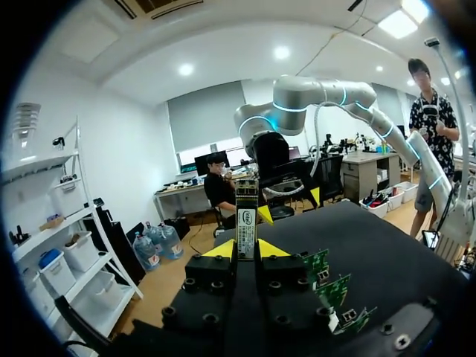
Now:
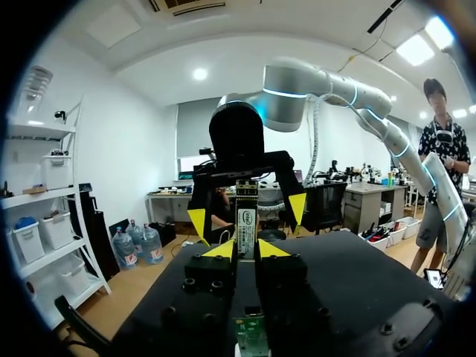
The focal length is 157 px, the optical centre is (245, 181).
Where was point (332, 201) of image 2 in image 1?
[331, 173]
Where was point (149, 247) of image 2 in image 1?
[169, 244]
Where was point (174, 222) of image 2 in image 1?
[184, 215]
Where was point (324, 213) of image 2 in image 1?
[325, 185]
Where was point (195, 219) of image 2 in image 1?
[263, 211]
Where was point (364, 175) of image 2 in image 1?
[359, 144]
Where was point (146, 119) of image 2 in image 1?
[140, 122]
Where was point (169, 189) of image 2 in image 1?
[175, 184]
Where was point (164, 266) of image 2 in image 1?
[187, 259]
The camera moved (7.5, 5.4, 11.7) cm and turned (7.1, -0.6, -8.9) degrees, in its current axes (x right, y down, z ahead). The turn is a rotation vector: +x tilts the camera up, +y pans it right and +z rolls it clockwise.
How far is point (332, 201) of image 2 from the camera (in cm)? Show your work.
Same point in image 1: (331, 173)
Lens distortion: too large to triangulate
Depth ~ 172.6 cm
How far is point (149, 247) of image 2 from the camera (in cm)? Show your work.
Same point in image 1: (169, 244)
Lens distortion: too large to triangulate
Depth ~ 145.8 cm
